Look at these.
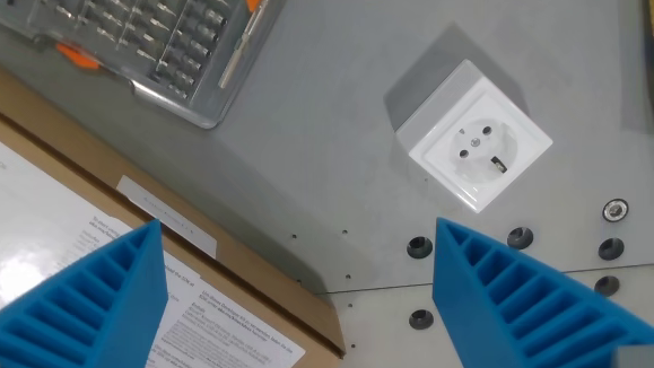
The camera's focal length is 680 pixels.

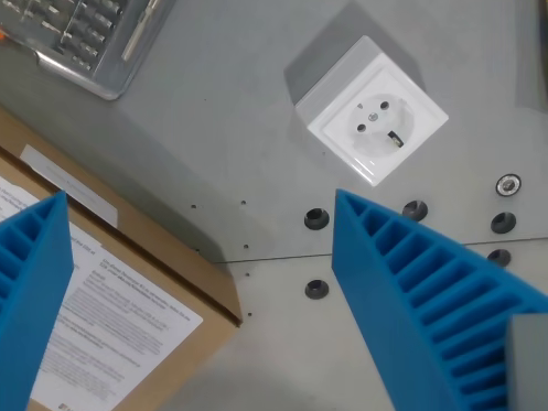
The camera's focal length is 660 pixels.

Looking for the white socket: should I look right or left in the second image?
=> Right
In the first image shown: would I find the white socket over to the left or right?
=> Right
